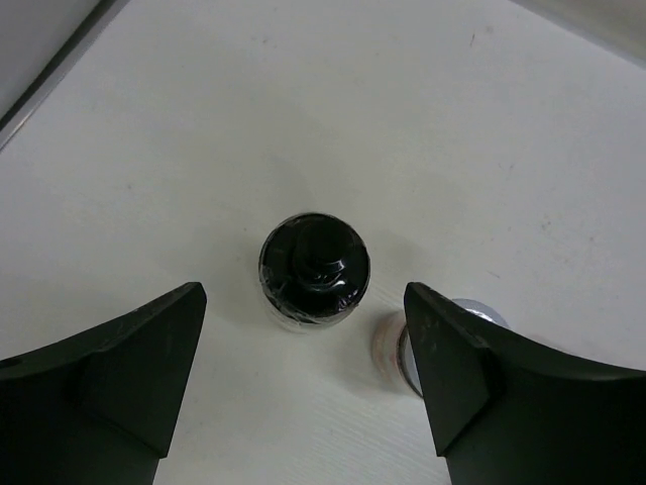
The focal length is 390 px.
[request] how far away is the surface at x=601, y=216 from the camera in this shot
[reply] 34.3 centimeters
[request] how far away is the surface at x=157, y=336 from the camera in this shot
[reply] 10.7 centimeters
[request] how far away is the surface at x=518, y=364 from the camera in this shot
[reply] 7.1 centimeters
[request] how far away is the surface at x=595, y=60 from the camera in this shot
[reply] 38.2 centimeters
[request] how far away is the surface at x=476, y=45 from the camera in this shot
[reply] 37.3 centimeters
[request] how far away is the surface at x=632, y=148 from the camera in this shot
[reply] 36.2 centimeters
